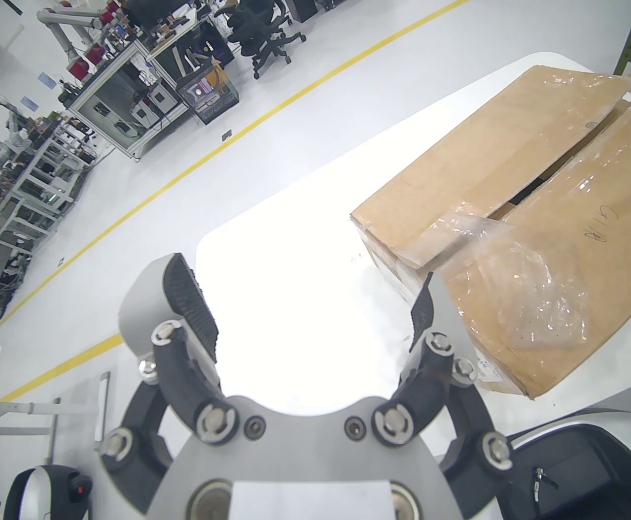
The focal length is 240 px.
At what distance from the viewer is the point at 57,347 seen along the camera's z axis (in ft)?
6.428

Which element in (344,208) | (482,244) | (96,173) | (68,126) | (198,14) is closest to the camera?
(482,244)

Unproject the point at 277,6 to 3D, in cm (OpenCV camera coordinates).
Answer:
(-32.0, -283.7, 239.6)

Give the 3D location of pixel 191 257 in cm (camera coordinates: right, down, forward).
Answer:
(-82.7, -3.6, 166.8)

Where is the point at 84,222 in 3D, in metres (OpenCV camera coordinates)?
(-2.947, -0.538, 2.959)

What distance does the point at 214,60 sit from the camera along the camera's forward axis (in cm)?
224.9

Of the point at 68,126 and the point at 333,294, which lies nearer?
the point at 333,294

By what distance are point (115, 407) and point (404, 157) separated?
2.007 m

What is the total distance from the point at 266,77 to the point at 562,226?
3064 mm

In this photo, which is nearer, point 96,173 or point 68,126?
point 96,173

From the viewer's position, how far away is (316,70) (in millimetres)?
2070

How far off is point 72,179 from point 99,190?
1113mm

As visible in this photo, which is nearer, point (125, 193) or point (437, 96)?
point (437, 96)

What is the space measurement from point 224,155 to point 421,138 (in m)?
1.996

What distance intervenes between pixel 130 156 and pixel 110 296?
6.695 ft

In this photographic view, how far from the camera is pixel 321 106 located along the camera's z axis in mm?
1796

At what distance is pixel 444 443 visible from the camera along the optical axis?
282mm

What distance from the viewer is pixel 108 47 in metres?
2.644

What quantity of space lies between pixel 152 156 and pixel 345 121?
2561mm

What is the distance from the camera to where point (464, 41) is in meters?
1.475

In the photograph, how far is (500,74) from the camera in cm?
47.2

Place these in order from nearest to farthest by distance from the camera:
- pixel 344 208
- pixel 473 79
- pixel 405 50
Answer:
pixel 344 208, pixel 473 79, pixel 405 50

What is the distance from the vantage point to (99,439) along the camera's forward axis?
1.306m
